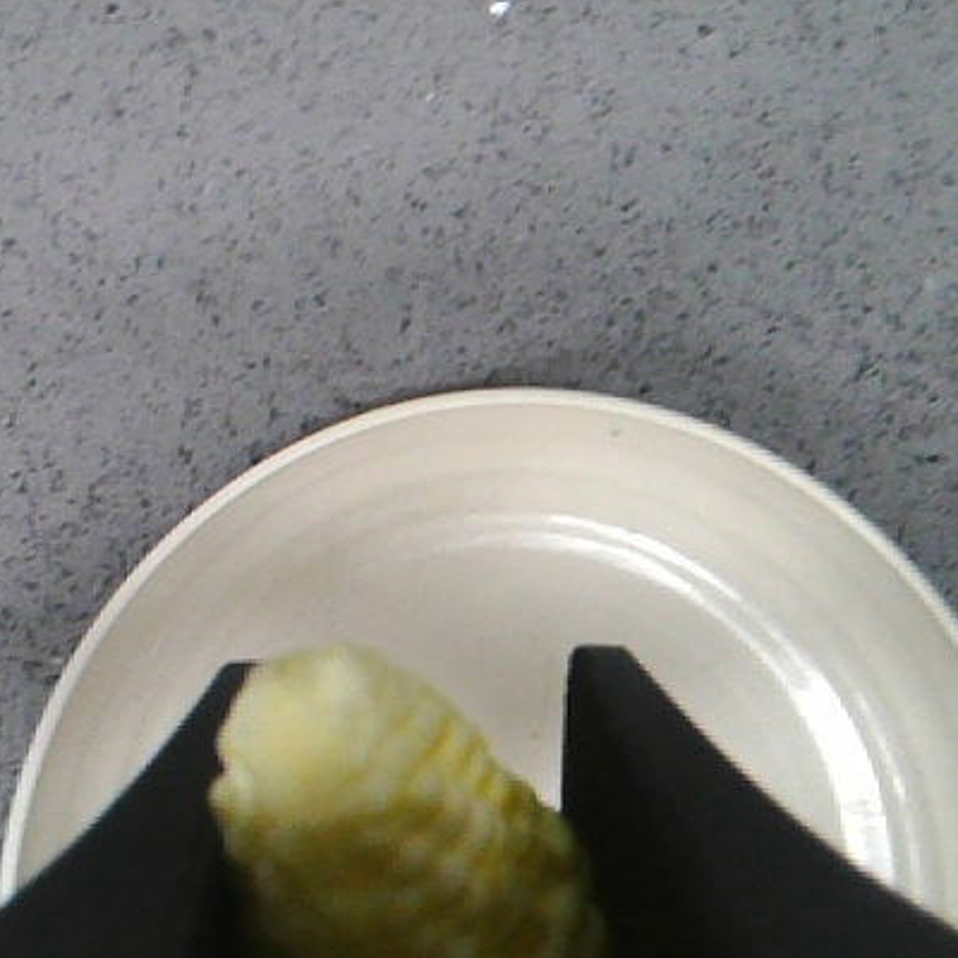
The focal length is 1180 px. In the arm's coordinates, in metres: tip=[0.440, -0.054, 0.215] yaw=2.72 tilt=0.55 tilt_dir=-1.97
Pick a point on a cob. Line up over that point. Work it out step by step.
Cob: at (401, 849)
Going straight down, the gripper lands at: (425, 727)
Offset right in the picture ≈ -0.003 m
Offset up in the picture ≈ -0.007 m
Picture right, in the arm's axes = (cos(yaw), sin(yaw)) = (cos(2.72), sin(2.72)) = (-0.912, 0.409)
Picture up, in the arm's axes = (-sin(yaw), cos(yaw)) = (-0.409, -0.912)
Move = offset right × picture right + offset up × picture up = -0.003 × (-0.912, 0.409) + (-0.007) × (-0.409, -0.912) = (0.006, 0.005) m
New position = tip + move = (0.440, -0.054) + (0.006, 0.005) = (0.446, -0.049) m
Distance to move = √(0.006² + 0.005²) = 0.008 m
Lined up before the move (within 0.02 m)? 0.008 < 0.02, so yes
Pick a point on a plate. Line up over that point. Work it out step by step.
Plate: at (710, 561)
Going straight down, the gripper lands at: (425, 727)
Offset right in the picture ≈ 0.061 m
Offset up in the picture ≈ 0.024 m
Picture right, in the arm's axes = (cos(yaw), sin(yaw)) = (cos(2.72), sin(2.72)) = (-0.912, 0.409)
Picture up, in the arm's axes = (-sin(yaw), cos(yaw)) = (-0.409, -0.912)
Move = offset right × picture right + offset up × picture up = 0.061 × (-0.912, 0.409) + 0.024 × (-0.409, -0.912) = (-0.065, 0.003) m
New position = tip + move = (0.440, -0.054) + (-0.065, 0.003) = (0.375, -0.051) m
Distance to move = √((-0.065)² + 0.003²) = 0.065 m
Lined up before the move (within 0.02 m)? 0.065 ≥ 0.02, so no
